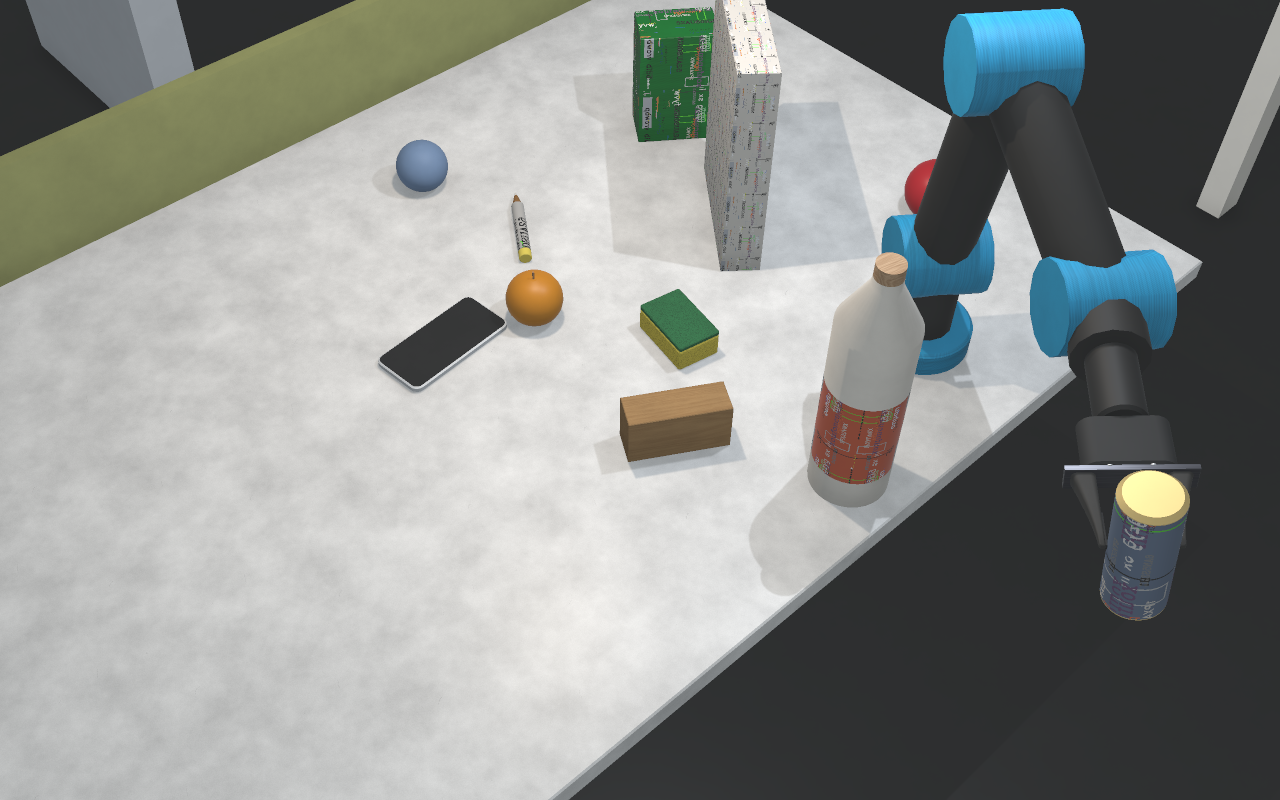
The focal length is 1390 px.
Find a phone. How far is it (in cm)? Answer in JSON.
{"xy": [442, 344], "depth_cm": 162.0}
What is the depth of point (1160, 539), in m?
1.04
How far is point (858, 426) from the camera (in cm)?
138.6
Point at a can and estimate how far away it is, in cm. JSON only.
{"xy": [1143, 544], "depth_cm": 105.2}
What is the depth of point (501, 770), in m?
1.27
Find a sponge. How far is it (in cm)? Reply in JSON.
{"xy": [679, 329], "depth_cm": 160.4}
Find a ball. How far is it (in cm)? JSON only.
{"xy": [421, 165], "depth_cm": 176.5}
